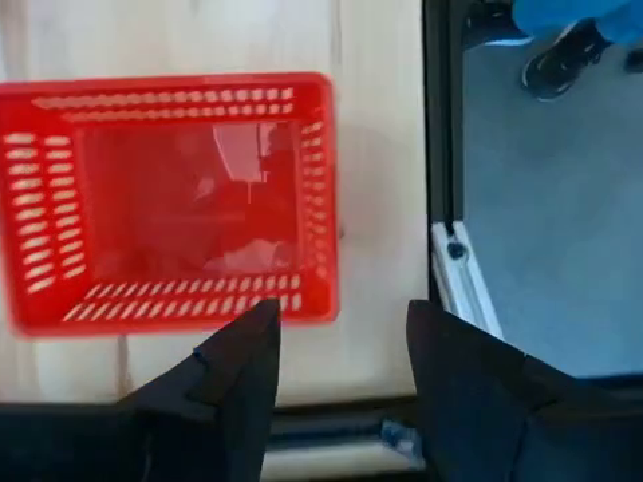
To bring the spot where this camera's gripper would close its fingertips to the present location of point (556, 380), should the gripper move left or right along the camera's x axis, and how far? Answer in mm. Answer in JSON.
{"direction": "right", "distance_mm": 28}

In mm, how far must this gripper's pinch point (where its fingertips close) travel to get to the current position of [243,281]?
156

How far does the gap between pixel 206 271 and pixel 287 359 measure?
0.076 meters

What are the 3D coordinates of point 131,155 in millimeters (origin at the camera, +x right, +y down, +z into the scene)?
(-108, -48, 244)

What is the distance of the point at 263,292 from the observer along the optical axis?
0.239m

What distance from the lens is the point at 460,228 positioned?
26.1 centimetres

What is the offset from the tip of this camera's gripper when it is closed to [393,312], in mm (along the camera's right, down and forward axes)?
(37, 25, 165)

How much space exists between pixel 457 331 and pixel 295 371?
207 millimetres

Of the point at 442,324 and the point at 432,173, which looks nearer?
the point at 442,324

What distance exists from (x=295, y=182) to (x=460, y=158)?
0.323 ft

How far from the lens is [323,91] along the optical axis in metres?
0.187

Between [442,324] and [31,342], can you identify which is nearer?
[442,324]

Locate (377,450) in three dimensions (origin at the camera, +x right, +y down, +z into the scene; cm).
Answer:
(3.6, 13.8, 28.3)

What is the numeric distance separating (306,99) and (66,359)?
8.47 inches

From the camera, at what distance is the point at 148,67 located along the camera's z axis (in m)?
0.239

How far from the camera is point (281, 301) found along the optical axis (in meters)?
0.226

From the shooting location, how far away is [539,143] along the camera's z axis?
1.004 meters

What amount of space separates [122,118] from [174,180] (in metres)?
0.042

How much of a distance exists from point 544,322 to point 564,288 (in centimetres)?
9.7

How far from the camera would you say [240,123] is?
246mm

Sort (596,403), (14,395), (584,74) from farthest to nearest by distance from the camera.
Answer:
(584,74) → (14,395) → (596,403)

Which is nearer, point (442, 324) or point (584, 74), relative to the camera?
point (442, 324)

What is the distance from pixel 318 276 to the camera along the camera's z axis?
241mm

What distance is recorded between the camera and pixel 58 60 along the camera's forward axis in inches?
9.23

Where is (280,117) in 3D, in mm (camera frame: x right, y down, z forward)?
(-23, -68, 240)

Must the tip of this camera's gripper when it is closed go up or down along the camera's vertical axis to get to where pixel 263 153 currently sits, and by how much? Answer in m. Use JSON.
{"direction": "up", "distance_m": 0.071}

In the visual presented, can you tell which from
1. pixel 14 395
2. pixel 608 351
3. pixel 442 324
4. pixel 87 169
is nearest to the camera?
pixel 442 324
